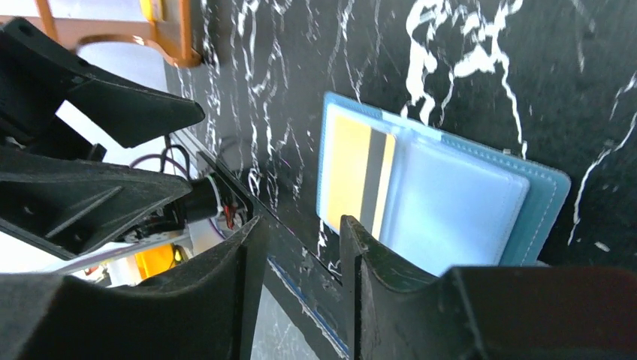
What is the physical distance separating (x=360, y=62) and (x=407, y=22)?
0.04m

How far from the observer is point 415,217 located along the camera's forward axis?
183mm

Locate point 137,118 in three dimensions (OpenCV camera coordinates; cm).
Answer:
(-13.0, -4.7, 23.1)

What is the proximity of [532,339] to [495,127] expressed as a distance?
0.445 ft

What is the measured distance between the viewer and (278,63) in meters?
0.28

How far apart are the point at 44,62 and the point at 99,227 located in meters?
0.11

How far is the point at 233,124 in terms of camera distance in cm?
39.5

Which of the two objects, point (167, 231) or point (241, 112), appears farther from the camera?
point (167, 231)

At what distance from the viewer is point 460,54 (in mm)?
150

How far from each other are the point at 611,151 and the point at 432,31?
0.299 ft

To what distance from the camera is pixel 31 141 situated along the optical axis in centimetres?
19.4

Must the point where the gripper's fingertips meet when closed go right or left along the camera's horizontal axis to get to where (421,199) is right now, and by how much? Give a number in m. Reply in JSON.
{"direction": "right", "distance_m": 0.063}

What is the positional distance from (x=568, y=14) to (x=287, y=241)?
29.4cm

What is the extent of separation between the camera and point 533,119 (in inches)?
5.18

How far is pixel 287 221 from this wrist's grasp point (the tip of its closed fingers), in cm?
19.0

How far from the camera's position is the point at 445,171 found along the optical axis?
6.38 inches

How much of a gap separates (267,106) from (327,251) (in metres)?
0.15

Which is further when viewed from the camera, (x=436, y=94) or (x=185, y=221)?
(x=185, y=221)

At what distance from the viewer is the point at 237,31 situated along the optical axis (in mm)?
329

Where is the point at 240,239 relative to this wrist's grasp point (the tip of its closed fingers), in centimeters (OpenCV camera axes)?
(-1.8, 0.1, -4.1)

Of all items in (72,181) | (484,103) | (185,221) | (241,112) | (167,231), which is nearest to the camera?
(484,103)

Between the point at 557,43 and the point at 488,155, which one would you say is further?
the point at 488,155

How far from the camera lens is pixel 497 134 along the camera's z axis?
5.69 inches

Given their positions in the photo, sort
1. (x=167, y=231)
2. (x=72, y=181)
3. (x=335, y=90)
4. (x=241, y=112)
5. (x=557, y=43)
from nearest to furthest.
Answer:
(x=557, y=43) → (x=72, y=181) → (x=335, y=90) → (x=241, y=112) → (x=167, y=231)

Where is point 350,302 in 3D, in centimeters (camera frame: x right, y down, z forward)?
(1.0, 3.8, 10.3)

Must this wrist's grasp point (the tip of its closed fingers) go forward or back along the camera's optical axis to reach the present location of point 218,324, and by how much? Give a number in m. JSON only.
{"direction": "back", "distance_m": 0.076}

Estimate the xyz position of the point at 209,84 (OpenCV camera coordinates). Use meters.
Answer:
(-0.146, -0.132, 0.431)
